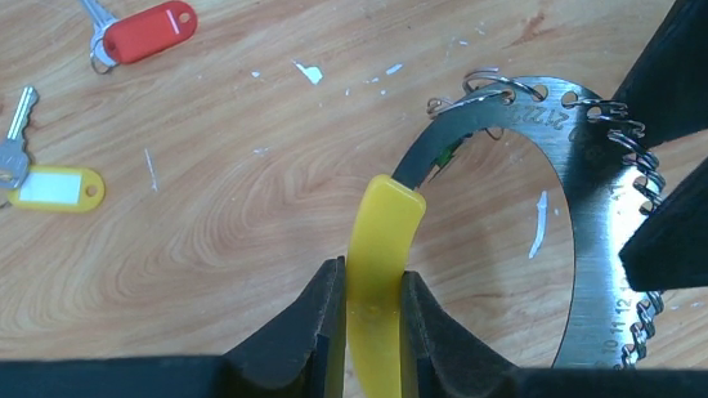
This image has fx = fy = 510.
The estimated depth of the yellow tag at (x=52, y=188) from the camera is 9.8 inches.
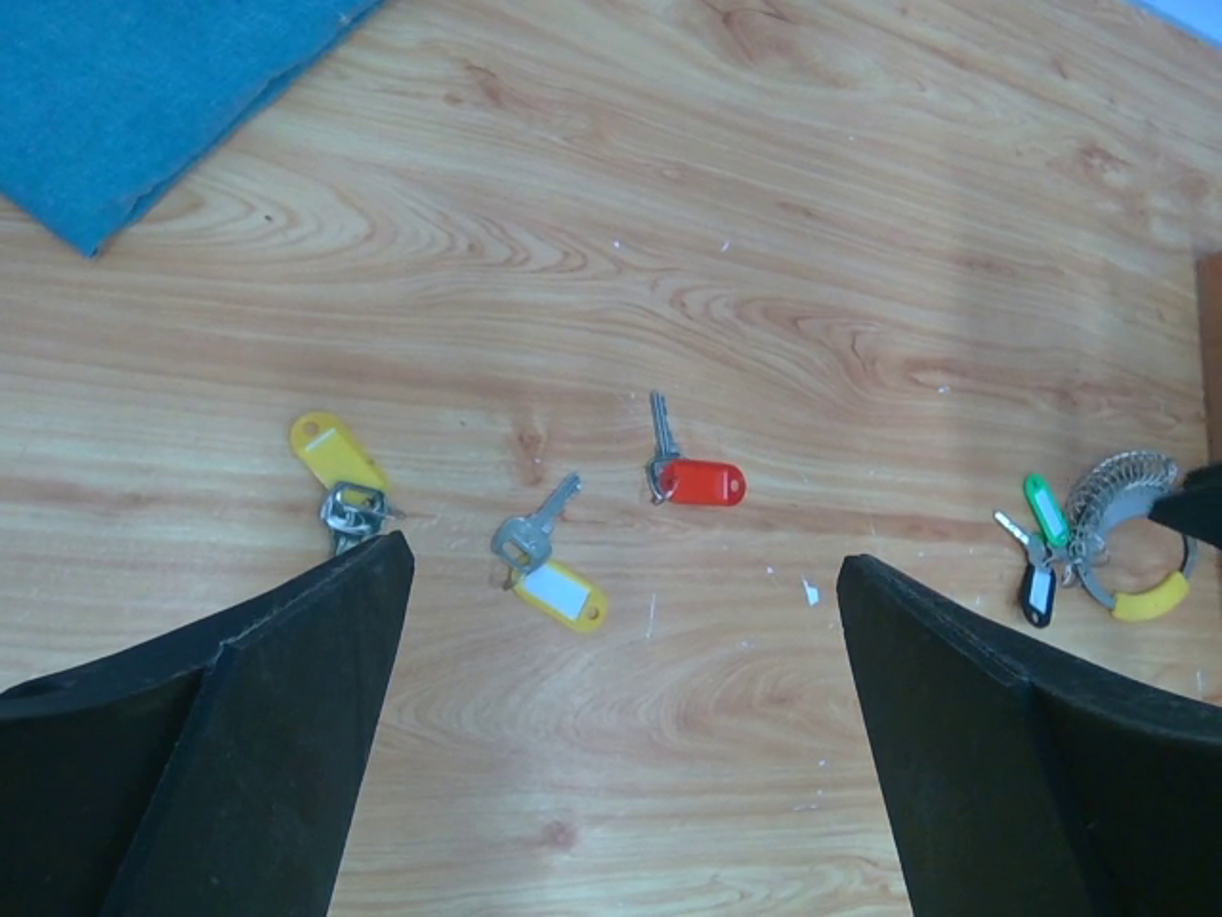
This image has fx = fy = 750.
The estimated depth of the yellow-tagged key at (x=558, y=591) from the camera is 13.4 inches.
